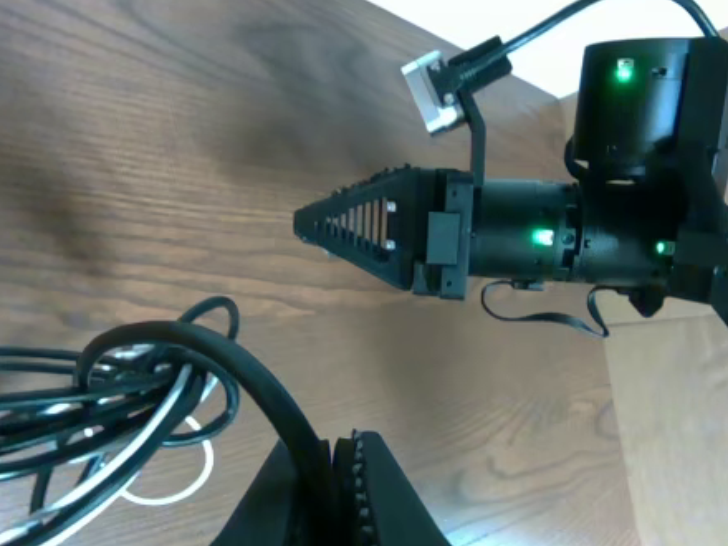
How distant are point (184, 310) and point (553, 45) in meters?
0.685

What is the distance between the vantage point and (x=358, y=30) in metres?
0.590

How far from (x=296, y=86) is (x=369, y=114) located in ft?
0.332

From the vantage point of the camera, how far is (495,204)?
28.4cm

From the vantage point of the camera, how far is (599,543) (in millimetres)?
797

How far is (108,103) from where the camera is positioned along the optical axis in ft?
1.202

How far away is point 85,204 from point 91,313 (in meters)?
0.073

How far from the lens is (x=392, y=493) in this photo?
0.070m

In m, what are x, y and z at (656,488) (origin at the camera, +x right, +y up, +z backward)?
(0.462, -0.343, -0.877)

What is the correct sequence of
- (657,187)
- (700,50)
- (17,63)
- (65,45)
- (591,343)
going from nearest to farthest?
1. (700,50)
2. (657,187)
3. (17,63)
4. (65,45)
5. (591,343)

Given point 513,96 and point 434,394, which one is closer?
point 434,394

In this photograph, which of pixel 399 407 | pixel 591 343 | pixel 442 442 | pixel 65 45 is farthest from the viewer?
pixel 591 343

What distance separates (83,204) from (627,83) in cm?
32.3

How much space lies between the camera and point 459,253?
0.271 metres

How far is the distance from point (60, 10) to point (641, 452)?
3.185 ft

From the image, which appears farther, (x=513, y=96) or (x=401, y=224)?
(x=513, y=96)

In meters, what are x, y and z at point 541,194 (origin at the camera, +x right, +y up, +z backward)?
(0.092, 0.041, -0.285)

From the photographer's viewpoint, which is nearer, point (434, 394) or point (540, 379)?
point (434, 394)

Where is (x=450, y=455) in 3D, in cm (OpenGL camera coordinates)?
(9.2, -19.5, -57.9)

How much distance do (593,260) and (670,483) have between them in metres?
0.762

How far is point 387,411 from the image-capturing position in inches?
20.45

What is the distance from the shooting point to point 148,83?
1.283ft

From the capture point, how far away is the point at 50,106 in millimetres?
337
